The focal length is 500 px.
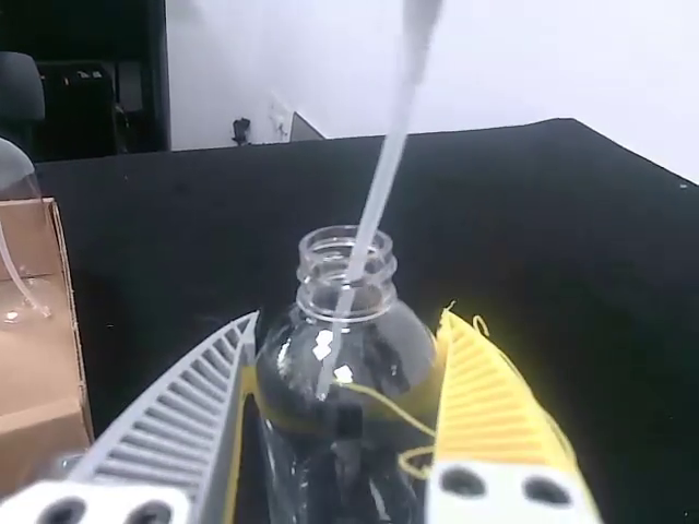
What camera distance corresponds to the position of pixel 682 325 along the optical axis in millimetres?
380

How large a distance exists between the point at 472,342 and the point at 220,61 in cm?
165.6

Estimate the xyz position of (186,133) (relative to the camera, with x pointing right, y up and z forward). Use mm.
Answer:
(-526, 423, 1742)

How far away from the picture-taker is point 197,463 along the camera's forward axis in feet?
0.273

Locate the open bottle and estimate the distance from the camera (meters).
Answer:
(338, 359), 0.104 meters

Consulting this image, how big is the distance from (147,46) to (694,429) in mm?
1628

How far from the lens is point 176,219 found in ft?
1.343

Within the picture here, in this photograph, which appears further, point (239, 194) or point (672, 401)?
point (239, 194)

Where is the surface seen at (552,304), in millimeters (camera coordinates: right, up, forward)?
(166, -38, 383)

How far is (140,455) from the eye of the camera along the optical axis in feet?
0.272

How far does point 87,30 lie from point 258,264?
4.376ft

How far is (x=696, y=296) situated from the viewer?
1.368 feet

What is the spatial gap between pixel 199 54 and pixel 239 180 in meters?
1.306

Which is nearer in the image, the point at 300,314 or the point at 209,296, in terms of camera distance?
the point at 300,314

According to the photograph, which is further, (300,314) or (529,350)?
(529,350)

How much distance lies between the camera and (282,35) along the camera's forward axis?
132.0 centimetres

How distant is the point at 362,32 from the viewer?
1.064 meters

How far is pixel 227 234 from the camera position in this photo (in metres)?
0.402
